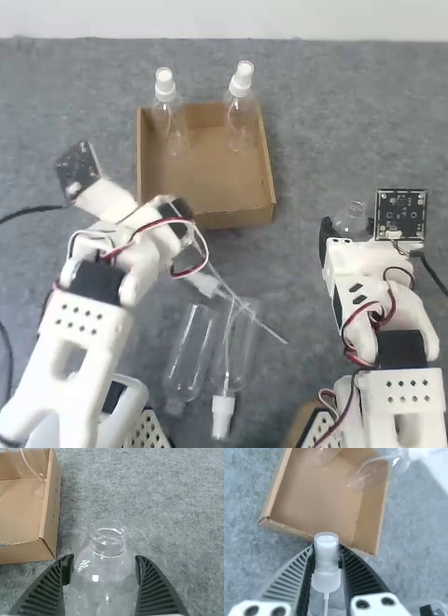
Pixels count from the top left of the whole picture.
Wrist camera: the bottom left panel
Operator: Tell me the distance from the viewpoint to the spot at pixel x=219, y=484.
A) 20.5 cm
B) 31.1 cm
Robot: B
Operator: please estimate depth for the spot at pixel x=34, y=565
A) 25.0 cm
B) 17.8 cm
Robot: A
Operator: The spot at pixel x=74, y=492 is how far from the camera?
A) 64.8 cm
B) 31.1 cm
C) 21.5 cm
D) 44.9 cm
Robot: B
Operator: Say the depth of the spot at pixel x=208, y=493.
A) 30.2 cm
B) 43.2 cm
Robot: A
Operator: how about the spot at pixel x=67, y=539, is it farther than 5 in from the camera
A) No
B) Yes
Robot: B
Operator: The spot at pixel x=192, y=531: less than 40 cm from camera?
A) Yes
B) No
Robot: A
